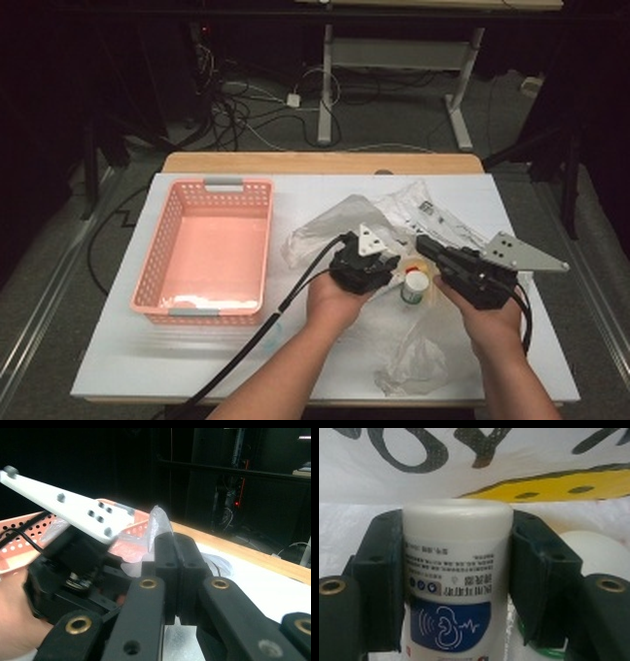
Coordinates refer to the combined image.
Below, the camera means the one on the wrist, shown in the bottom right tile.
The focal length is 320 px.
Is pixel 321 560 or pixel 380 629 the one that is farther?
pixel 321 560

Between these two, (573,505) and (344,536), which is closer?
(344,536)

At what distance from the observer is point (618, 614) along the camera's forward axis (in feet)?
0.23

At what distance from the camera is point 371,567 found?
3.00 inches

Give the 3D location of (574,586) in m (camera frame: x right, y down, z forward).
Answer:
(0.025, 0.011, 0.084)

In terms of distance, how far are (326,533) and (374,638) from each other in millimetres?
134

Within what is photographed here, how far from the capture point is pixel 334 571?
17.6 centimetres

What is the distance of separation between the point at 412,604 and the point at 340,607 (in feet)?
0.11

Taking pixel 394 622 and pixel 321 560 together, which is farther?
pixel 321 560

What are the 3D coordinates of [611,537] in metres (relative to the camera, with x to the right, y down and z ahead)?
(0.090, -0.004, 0.224)

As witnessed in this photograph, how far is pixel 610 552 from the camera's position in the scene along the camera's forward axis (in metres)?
0.21

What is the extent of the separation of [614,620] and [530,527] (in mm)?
40

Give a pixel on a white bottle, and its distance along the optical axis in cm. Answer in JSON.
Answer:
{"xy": [456, 602], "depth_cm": 9.4}

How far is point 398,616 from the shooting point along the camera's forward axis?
83 millimetres

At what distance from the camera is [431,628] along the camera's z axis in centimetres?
9.4

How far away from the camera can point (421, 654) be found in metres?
0.10

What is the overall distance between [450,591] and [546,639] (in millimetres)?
29

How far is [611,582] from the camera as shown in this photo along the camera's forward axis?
0.270 ft
